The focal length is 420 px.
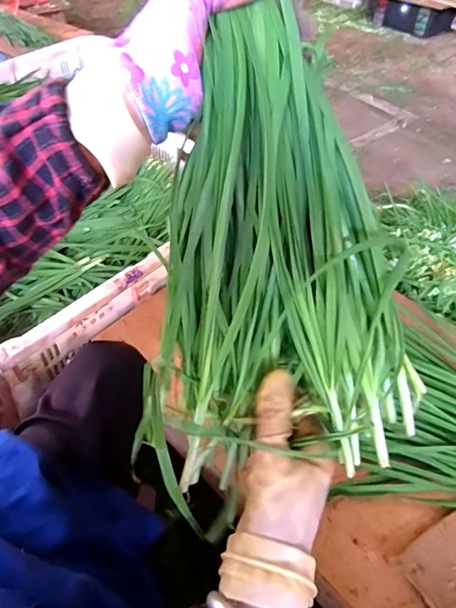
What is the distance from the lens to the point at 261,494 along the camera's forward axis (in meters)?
0.275

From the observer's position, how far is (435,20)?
2104 millimetres

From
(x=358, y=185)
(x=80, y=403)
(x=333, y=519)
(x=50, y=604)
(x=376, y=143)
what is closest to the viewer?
(x=358, y=185)

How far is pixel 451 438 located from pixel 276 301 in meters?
0.413

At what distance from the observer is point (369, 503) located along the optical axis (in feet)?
1.862

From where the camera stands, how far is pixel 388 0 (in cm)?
215.2

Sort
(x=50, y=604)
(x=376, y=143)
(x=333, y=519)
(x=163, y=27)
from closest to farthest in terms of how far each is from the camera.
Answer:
(x=163, y=27), (x=50, y=604), (x=333, y=519), (x=376, y=143)

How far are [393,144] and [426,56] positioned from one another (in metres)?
0.834

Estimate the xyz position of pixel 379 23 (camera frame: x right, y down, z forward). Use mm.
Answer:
(825, -1571, 2205)

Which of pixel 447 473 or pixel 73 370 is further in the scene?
pixel 447 473

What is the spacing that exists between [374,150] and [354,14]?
135.7cm

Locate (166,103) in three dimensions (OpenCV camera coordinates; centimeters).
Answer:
(-3.9, -12.7, 24.6)

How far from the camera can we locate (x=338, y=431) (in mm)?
310

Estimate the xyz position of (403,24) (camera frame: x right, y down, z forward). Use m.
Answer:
(0.935, -1.527, 2.162)

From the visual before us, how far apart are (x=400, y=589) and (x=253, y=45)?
0.569 m

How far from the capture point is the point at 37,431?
0.456 metres

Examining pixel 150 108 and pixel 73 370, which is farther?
pixel 73 370

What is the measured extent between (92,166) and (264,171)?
110 mm

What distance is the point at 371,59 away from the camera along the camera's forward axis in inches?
76.27

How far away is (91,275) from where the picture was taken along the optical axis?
72.5 cm

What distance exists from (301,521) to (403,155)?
1.518 meters

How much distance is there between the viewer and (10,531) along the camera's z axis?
40.0cm
